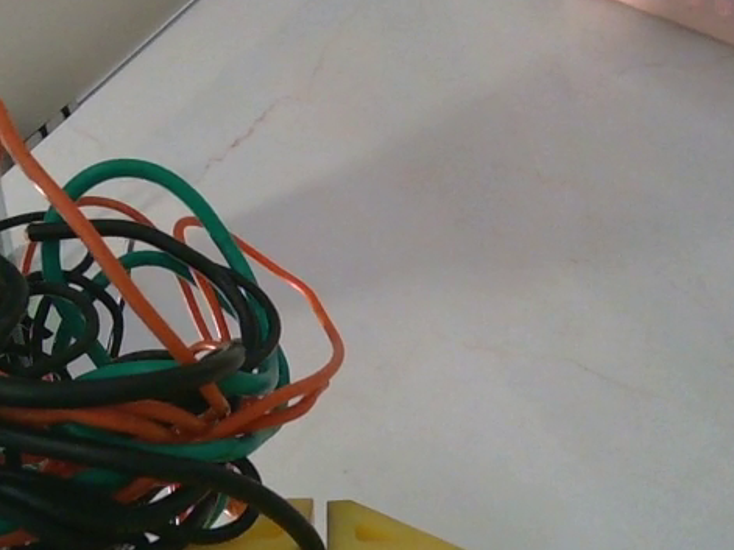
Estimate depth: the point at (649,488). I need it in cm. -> 21.0 centimeters
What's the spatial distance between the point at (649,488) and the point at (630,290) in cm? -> 7.7 centimeters
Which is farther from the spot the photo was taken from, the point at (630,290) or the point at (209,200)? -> The point at (209,200)
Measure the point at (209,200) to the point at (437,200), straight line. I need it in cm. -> 15.6 centimeters
